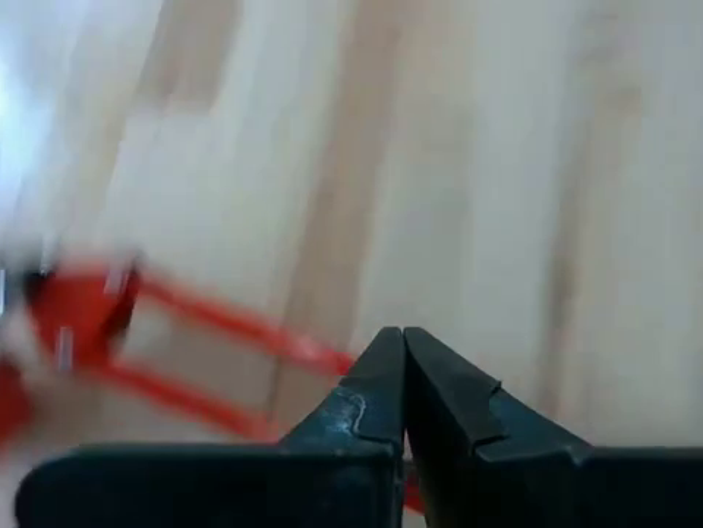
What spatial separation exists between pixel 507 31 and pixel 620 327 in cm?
15.1

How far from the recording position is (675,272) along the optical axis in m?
0.197

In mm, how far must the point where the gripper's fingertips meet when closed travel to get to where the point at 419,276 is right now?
103

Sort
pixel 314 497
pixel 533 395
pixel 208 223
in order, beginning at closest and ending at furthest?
pixel 314 497 < pixel 533 395 < pixel 208 223

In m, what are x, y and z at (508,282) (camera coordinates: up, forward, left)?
(-0.008, 0.204, -0.068)

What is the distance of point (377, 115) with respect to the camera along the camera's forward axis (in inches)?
9.06

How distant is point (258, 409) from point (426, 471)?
0.137 meters

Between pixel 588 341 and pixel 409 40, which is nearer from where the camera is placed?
pixel 588 341

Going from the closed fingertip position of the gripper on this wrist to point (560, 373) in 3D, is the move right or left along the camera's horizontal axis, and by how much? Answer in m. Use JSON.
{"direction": "right", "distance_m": 0.074}

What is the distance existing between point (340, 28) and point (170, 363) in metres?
0.184

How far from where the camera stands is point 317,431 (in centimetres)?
6.1

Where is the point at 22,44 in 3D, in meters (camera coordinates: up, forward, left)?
(0.122, 0.266, 0.183)

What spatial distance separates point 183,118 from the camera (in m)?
0.243

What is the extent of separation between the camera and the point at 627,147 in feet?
0.695

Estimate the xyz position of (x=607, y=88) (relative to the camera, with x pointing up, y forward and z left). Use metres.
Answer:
(0.082, 0.219, -0.120)

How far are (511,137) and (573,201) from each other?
0.041 m

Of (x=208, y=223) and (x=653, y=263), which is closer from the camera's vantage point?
(x=653, y=263)

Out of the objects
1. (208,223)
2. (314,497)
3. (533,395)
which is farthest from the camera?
(208,223)

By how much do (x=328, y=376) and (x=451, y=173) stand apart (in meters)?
0.107

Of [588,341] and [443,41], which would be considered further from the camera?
[443,41]

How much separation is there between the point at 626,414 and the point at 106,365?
0.739 ft

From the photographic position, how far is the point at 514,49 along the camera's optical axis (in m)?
0.230

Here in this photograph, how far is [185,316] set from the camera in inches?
8.59

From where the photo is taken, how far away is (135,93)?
0.820 feet

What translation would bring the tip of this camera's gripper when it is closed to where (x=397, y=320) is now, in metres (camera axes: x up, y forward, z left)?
(-0.005, 0.097, -0.007)

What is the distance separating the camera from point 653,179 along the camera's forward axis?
207mm

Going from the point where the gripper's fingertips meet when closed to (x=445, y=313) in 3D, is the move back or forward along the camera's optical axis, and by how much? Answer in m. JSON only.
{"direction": "forward", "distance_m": 0.096}
